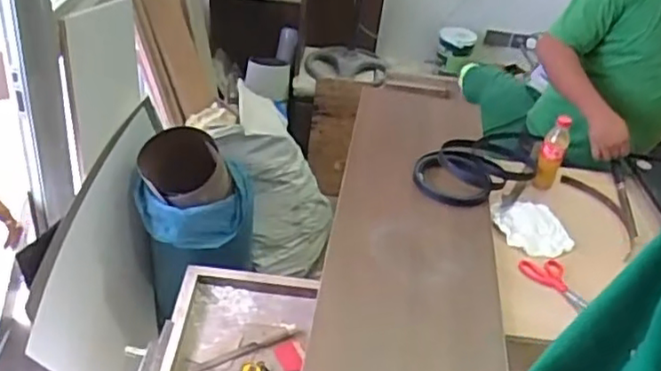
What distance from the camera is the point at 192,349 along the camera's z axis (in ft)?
5.810

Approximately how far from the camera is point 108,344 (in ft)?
6.319

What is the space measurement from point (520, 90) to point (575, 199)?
94.1 centimetres

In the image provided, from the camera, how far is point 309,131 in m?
2.987

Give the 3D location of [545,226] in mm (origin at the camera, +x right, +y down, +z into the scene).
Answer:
(482, 92, 1494)

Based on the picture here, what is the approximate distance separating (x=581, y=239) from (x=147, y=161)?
3.930ft

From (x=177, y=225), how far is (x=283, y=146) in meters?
0.649

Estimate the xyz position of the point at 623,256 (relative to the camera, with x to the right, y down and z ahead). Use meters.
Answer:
(0.636, 0.153, 1.460)

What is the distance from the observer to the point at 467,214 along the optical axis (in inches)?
59.53

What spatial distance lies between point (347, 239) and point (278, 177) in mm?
995

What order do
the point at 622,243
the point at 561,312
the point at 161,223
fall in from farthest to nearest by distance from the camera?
the point at 161,223
the point at 622,243
the point at 561,312

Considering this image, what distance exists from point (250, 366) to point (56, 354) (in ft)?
1.773

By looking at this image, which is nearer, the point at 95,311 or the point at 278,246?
the point at 95,311

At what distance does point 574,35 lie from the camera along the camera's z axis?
193.3 centimetres

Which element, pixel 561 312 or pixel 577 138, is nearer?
pixel 561 312

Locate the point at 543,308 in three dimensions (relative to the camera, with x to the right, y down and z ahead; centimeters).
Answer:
(40.2, 23.3, 126.6)

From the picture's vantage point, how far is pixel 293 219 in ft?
8.229

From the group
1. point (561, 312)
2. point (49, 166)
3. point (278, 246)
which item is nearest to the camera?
point (561, 312)

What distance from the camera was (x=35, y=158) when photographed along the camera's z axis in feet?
5.371

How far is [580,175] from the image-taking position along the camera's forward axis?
1.694 meters

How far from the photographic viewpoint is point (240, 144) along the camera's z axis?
7.177ft

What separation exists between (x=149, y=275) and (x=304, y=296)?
0.533m
